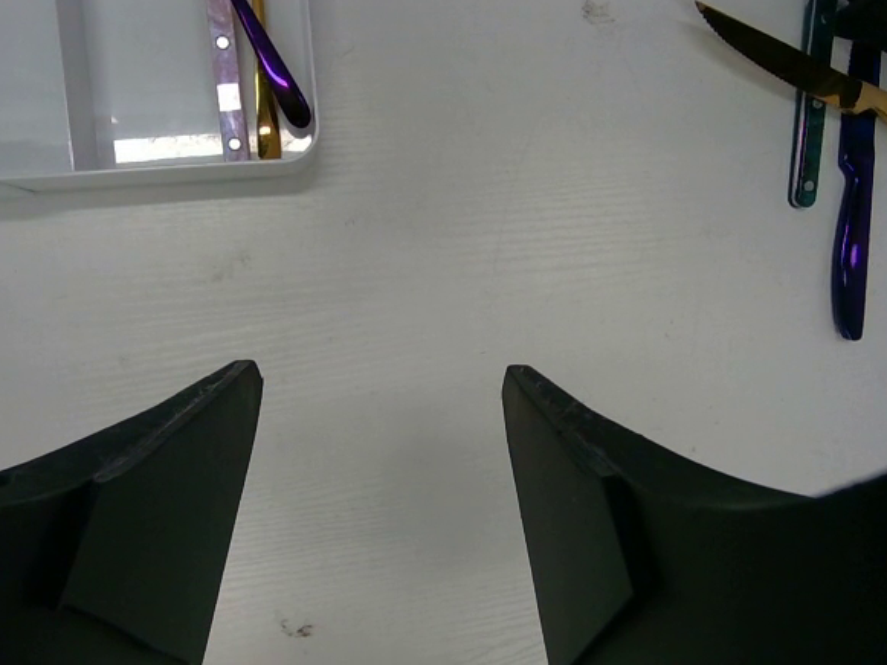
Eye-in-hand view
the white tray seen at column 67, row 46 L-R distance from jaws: 14.8 cm left.
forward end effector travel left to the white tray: 18.0 cm.
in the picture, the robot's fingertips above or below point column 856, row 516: Above.
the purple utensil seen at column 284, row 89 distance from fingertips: 17.8 cm.
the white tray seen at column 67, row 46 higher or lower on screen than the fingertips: Higher.
